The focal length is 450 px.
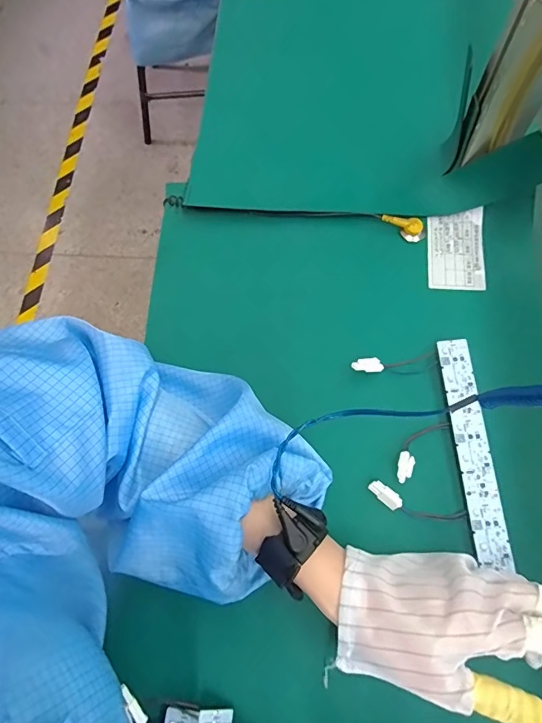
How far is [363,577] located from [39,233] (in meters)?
1.51

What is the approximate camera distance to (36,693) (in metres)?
0.20

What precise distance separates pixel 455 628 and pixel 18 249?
5.137ft

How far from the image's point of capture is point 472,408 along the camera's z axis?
1.185 ft

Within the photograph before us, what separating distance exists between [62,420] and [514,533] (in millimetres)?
326

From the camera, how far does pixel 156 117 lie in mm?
1480

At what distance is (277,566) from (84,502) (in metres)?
0.13

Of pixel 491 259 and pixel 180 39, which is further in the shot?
pixel 180 39

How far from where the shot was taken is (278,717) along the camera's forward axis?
12.01 inches

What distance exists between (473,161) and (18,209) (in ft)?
5.09

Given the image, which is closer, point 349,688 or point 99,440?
point 99,440

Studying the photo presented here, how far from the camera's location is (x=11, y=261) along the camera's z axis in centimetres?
137.2

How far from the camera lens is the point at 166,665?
31.3 centimetres

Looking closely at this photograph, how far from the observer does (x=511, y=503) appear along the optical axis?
345 mm

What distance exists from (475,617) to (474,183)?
0.36 metres

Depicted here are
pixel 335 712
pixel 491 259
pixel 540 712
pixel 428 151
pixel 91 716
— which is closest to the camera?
pixel 91 716

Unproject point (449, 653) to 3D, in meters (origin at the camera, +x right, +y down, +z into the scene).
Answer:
(0.102, 0.166, 0.254)

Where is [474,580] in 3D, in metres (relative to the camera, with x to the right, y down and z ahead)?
(0.125, 0.134, 0.273)

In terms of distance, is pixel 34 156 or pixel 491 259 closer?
pixel 491 259

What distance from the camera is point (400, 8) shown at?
538 millimetres

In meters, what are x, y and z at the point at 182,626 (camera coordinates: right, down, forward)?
(-0.065, 0.194, 0.324)

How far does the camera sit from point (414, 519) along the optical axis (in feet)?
1.11

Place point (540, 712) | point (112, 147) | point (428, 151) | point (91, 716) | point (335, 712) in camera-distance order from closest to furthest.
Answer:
point (91, 716) < point (540, 712) < point (335, 712) < point (428, 151) < point (112, 147)
